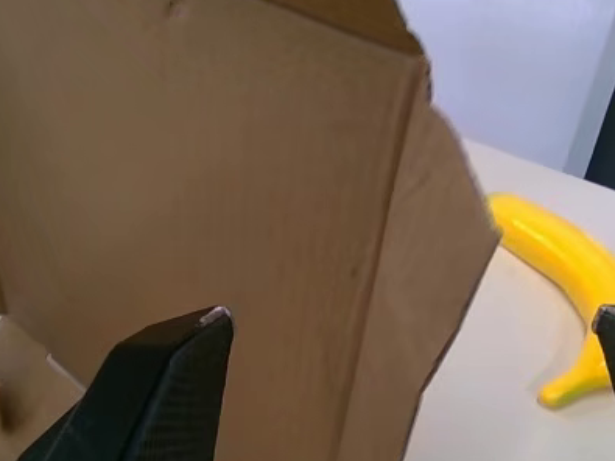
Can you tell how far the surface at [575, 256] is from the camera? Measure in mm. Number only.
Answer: 371
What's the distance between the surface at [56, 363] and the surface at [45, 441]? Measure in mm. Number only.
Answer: 241
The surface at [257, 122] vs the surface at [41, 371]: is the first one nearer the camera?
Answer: Yes
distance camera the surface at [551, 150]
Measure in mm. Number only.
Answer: 726
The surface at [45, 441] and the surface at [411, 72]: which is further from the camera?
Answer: surface at [411, 72]
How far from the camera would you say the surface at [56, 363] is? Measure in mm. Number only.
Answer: 286
